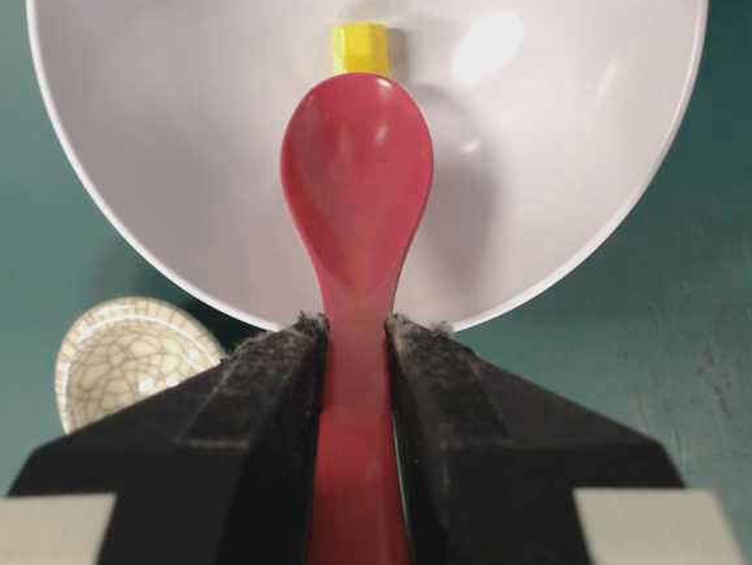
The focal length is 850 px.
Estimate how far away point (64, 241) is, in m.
0.284
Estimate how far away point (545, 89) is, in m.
0.217
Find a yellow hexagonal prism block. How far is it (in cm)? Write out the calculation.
Pixel: (360, 47)
Edges: (334, 49), (389, 49)
Size in the image = 389 - 334 = 55 px
True size ≈ 1.5 cm
Distance = focal length · true size / size in the image = 850 · 1.5 / 55 = 23.2 cm
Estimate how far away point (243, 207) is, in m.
0.227
